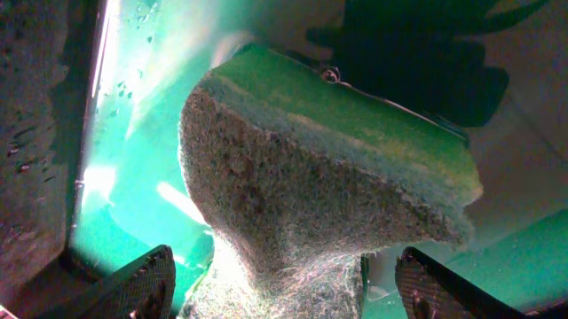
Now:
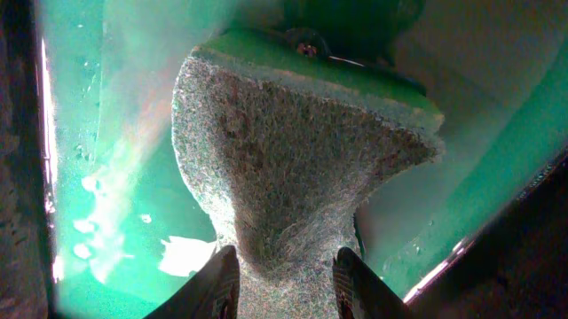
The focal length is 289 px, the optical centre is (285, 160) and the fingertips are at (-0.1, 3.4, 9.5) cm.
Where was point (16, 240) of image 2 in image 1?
[46, 177]
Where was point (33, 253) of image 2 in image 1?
[60, 191]
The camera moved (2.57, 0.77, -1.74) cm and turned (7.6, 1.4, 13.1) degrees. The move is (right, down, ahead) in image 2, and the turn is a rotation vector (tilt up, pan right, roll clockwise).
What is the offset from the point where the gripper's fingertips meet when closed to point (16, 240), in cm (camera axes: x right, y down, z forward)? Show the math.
Match in image 1: (46, 177)
Lens distortion: small
Without the rotation = (46, 177) rotated by (-7.6, -1.4, -13.1) degrees = (42, 274)
Parallax in y = 274 - 240 = 34 px
Pixels from centre = 274 - 160 = 114 px
Depth = (focal length · move down - pixels from centre · move ahead) / parallax = (289 · 0.77 - 114 · (-1.74)) / 34 = (222.53 - (-198.36)) / 34 = 420.89 / 34 = 12.4 cm
Right of the camera ≈ -11.7 cm
Down from the camera ≈ 3.5 cm
From the fingertips = (right, down, depth) - fingertips = (-11.7, 3.5, 12.4) - (-0.1, 3.4, 9.5) = (-11.6, 0.1, 2.9) cm
Between the fingers? no
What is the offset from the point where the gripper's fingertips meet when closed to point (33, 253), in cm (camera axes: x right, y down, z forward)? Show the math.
Match in image 1: (60, 191)
Lens distortion: small
Without the rotation = (60, 191) rotated by (-7.6, -1.4, -13.1) degrees = (58, 286)
Parallax in y = 286 - 253 = 33 px
Pixels from centre = 286 - 160 = 126 px
Depth = (focal length · move down - pixels from centre · move ahead) / parallax = (289 · 0.77 - 126 · (-1.74)) / 33 = (222.53 - (-219.24)) / 33 = 441.77 / 33 = 13.4 cm
Right of the camera = (x - centre x) · depth / focal length = (33 - 285) · 13.4 / 289 = -11.7 cm
Down from the camera = (y - centre y) · depth / focal length = (253 - 160) · 13.4 / 289 = 4.3 cm
From the fingertips = (right, down, depth) - fingertips = (-11.7, 4.3, 13.4) - (-0.1, 3.4, 9.5) = (-11.6, 0.9, 3.9) cm
Between the fingers? no
